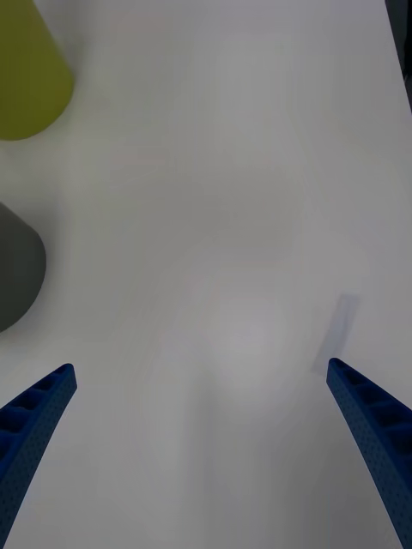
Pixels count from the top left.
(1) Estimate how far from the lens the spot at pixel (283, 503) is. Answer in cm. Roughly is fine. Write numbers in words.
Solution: twenty-nine centimetres
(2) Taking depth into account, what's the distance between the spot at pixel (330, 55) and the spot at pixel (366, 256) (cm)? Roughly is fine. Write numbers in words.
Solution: twenty-eight centimetres
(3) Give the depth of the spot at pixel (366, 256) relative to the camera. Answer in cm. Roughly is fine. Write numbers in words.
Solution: thirty-four centimetres
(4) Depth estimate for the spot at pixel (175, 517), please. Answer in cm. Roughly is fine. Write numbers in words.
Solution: thirty centimetres
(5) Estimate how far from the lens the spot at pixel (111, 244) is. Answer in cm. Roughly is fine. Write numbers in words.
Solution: forty-one centimetres
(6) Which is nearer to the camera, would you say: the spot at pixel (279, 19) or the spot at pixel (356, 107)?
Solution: the spot at pixel (356, 107)
